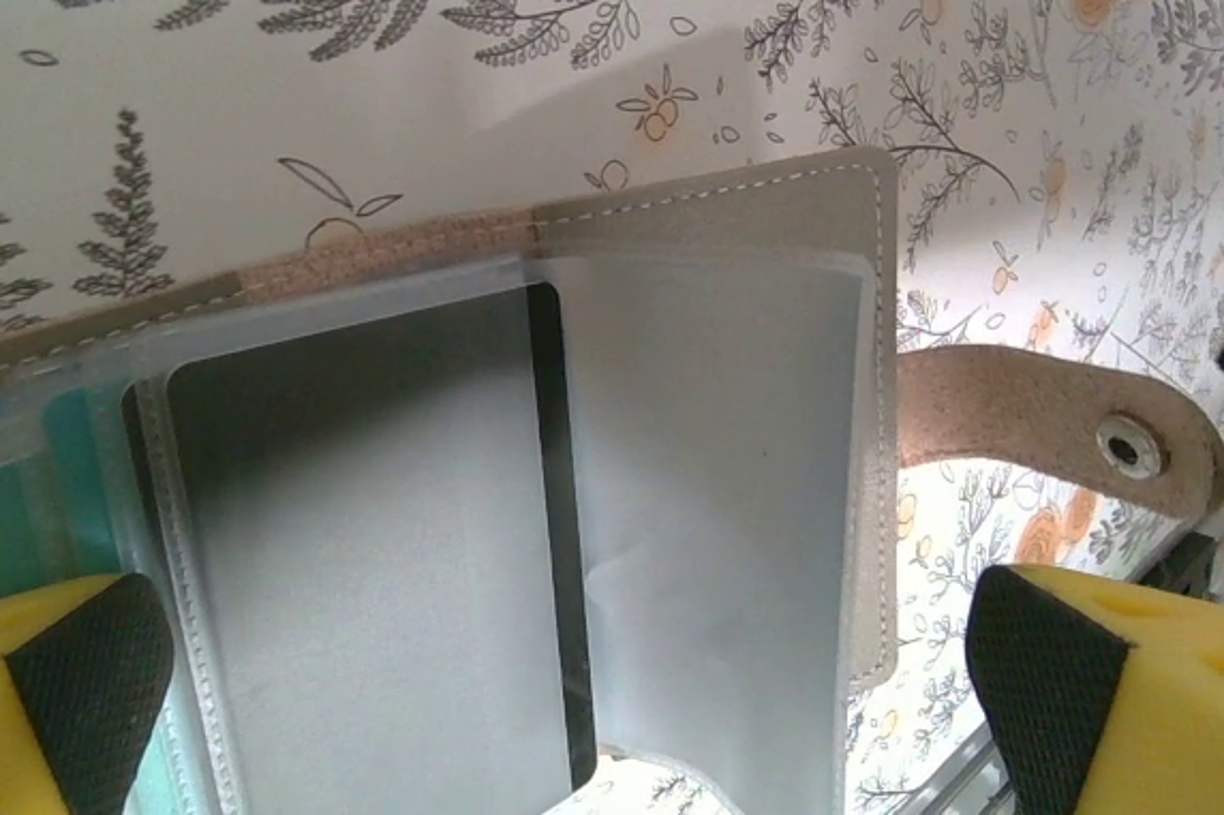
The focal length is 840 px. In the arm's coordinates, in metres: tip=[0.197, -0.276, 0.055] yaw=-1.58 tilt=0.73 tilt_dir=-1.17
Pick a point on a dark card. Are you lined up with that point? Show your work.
Dark card: at (371, 537)
Spot straight below the gripper: (434, 527)
Gap right in the image: about -0.010 m
Gap up in the image: about 0.001 m
Image right, in the arm's axes = (cos(yaw), sin(yaw)) = (cos(-1.58), sin(-1.58)) = (-0.009, -1.000)
Image up, in the arm's axes = (-sin(yaw), cos(yaw)) = (1.000, -0.009)
Move = gap right * image right + gap up * image up = -0.010 * (-0.009, -1.000) + 0.001 * (1.000, -0.009) = (0.001, 0.010) m
New position = tip + move = (0.197, -0.276) + (0.001, 0.010) = (0.198, -0.266) m
Length of the move = sqrt(0.001^2 + 0.010^2) = 0.010 m
Lined up (within 0.02 m)? 0.010 < 0.02, so yes
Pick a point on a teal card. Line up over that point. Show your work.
Teal card: at (16, 518)
Spot straight below the gripper: (434, 527)
Gap right in the image: about -0.047 m
Gap up in the image: about 0.012 m
Image right, in the arm's axes = (cos(yaw), sin(yaw)) = (cos(-1.58), sin(-1.58)) = (-0.009, -1.000)
Image up, in the arm's axes = (-sin(yaw), cos(yaw)) = (1.000, -0.009)
Move = gap right * image right + gap up * image up = -0.047 * (-0.009, -1.000) + 0.012 * (1.000, -0.009) = (0.012, 0.047) m
New position = tip + move = (0.197, -0.276) + (0.012, 0.047) = (0.209, -0.229) m
Length of the move = sqrt(0.012^2 + 0.047^2) = 0.049 m
Lined up already (within 0.02 m)? 0.049 >= 0.02, so no
